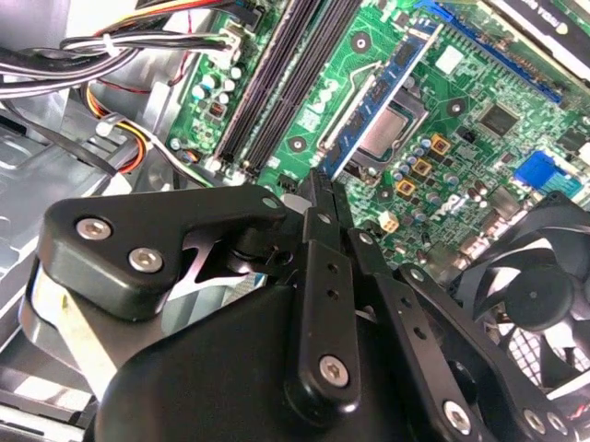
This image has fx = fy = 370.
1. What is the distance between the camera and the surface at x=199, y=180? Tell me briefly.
Roughly 269 mm.
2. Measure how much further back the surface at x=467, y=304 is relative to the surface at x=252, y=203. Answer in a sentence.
That's about 121 mm.
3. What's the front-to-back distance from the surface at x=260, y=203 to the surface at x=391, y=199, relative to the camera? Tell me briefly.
Around 159 mm deeper.
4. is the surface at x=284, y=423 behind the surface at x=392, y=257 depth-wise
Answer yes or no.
no
